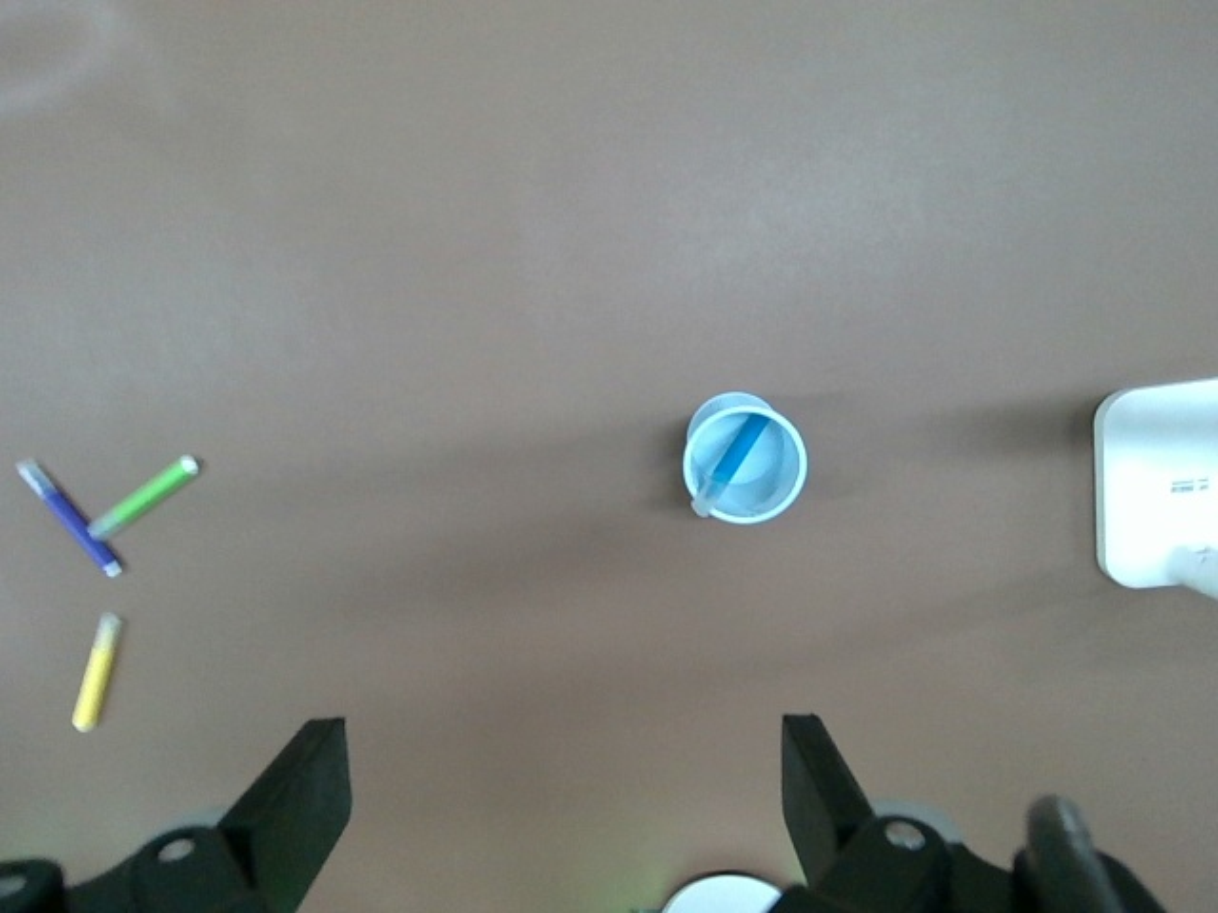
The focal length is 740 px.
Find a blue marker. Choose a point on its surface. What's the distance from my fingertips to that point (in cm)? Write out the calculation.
Where the fingertips would meet: at (565, 727), depth ≈ 16.4 cm
Blue marker: at (58, 503), depth ≈ 70.4 cm
Forward = object depth - fingertip depth = 70.4 - 16.4 = 54.0 cm
Right of the fingertips ≈ -52.6 cm
Down from the fingertips ≈ -1.8 cm
Straight-line distance = sqrt(forward^2 + right^2 + down^2) = sqrt(54.0^2 + (-52.6)^2 + (-1.8)^2) = 75.4 cm
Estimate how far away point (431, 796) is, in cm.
74.1
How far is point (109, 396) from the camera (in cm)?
68.8
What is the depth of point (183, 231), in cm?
65.0
